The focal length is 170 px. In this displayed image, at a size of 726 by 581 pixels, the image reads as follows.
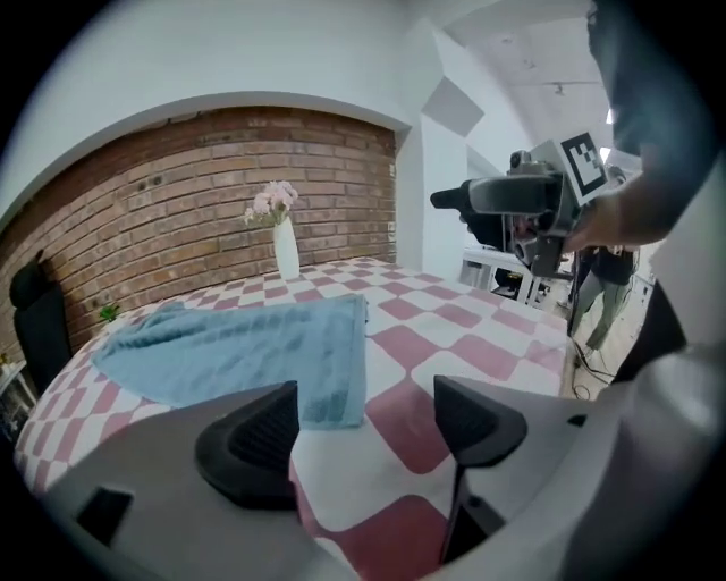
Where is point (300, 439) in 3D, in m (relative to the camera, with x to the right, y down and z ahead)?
(-0.057, 0.127, 0.116)

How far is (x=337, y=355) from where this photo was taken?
0.21m

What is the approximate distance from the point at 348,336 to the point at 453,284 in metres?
0.35

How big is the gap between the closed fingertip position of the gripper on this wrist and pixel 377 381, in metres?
0.08

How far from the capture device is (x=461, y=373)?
0.577 ft

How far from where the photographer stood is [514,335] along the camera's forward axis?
22.7 centimetres

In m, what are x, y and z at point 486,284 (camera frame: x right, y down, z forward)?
(1.502, -0.116, 1.895)

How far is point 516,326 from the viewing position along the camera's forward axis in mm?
247

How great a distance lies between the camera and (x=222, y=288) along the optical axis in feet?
1.63

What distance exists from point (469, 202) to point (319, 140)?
81.1 centimetres

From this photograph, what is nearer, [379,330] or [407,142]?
[379,330]

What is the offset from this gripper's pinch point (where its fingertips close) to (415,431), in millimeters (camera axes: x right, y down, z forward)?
(35, 67, 12)

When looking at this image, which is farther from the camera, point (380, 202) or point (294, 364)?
point (380, 202)

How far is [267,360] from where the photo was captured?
0.20 meters

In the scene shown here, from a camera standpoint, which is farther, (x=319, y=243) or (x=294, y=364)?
(x=319, y=243)

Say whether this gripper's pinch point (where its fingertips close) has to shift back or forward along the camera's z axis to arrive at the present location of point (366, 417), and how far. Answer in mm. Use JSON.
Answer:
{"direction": "forward", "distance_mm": 29}

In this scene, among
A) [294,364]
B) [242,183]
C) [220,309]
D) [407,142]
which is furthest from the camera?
[407,142]

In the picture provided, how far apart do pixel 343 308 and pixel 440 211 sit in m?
0.80

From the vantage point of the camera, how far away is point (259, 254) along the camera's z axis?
24.01 inches

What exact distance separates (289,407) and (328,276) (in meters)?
0.51

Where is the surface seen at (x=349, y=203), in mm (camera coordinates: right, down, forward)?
(-77, -423, 749)

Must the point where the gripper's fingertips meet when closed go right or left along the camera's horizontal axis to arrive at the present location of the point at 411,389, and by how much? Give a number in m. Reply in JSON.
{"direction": "right", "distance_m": 0.039}

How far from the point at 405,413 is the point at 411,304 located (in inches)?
9.29

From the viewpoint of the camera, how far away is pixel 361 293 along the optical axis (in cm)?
41.7

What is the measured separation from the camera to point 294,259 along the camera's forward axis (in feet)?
1.76

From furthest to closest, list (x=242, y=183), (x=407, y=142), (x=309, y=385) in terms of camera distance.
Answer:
1. (x=407, y=142)
2. (x=242, y=183)
3. (x=309, y=385)
